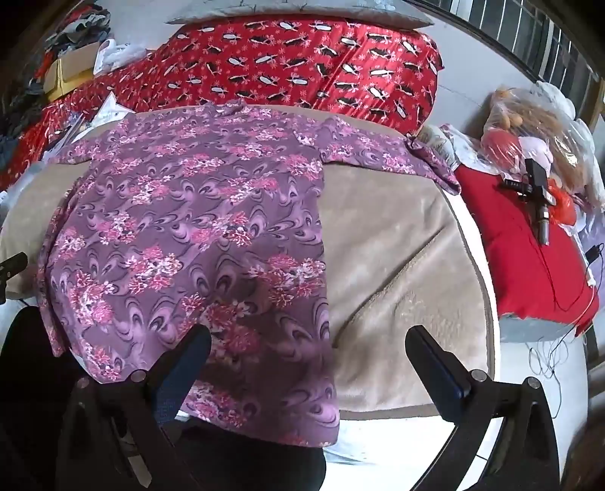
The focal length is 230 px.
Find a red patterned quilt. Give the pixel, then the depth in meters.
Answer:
(303, 64), 0.434 meters

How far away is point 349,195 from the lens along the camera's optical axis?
0.940ft

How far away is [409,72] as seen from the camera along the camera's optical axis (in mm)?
404

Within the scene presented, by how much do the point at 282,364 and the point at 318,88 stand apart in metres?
0.612

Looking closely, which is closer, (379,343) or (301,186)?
(379,343)

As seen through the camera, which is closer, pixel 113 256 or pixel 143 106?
pixel 113 256

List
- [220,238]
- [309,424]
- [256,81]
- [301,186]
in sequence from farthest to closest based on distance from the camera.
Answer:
[256,81]
[301,186]
[220,238]
[309,424]

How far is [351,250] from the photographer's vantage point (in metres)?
0.235

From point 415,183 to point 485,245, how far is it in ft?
0.753

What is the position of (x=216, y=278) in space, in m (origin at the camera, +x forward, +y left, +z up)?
(0.192, 0.078, -0.018)

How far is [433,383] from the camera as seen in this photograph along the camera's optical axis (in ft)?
0.235

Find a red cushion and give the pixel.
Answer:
(529, 264)

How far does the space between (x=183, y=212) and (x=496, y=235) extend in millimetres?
554

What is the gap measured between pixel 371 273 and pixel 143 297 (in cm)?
22.0

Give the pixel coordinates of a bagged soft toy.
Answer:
(529, 125)

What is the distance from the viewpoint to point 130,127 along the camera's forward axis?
1.160 ft

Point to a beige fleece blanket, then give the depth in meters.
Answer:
(397,264), 0.230 meters

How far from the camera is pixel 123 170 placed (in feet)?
0.867

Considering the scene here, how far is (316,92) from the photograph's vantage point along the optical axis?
493 mm

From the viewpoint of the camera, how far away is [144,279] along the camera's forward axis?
7.22 inches

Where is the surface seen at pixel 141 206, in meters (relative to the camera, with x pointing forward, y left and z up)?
(0.233, 0.207, 0.066)
